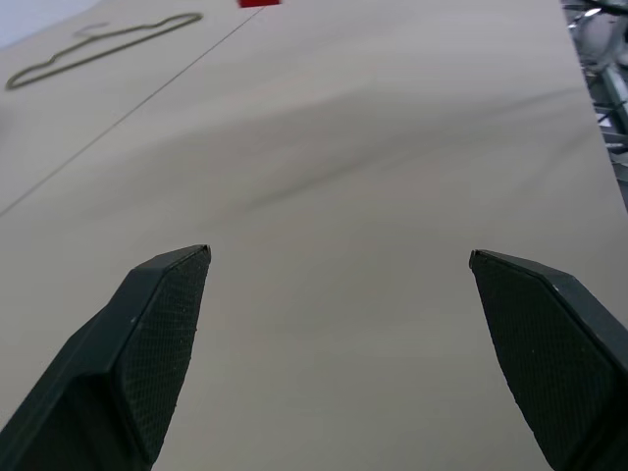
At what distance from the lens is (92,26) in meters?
0.63

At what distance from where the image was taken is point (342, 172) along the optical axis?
26.4 cm

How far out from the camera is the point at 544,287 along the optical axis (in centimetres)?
7.2

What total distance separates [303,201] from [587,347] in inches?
7.75

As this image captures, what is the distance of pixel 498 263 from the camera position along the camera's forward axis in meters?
0.09

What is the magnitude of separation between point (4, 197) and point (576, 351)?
396 mm

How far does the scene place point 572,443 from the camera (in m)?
0.06

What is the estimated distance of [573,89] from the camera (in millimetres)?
302

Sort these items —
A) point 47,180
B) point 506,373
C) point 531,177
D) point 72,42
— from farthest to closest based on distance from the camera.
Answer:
1. point 72,42
2. point 47,180
3. point 531,177
4. point 506,373

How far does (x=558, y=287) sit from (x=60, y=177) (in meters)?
0.37

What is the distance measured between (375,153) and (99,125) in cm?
28.5

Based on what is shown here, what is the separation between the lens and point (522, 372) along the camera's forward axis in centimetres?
7.7

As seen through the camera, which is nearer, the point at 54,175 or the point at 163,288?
the point at 163,288

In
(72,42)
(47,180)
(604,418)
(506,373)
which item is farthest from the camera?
(72,42)

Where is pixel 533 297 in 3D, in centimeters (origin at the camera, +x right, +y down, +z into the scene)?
(4.3, 1.2, 7.5)

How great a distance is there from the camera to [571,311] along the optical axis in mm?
66

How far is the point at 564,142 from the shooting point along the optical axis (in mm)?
254

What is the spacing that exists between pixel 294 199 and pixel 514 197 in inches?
5.15

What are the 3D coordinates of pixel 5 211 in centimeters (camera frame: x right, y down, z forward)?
(-24.7, -2.1, 30.5)

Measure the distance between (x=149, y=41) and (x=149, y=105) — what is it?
0.24 metres

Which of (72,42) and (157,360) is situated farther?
(72,42)

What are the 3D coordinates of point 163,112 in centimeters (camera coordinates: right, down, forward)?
(-14.9, -12.3, 37.9)
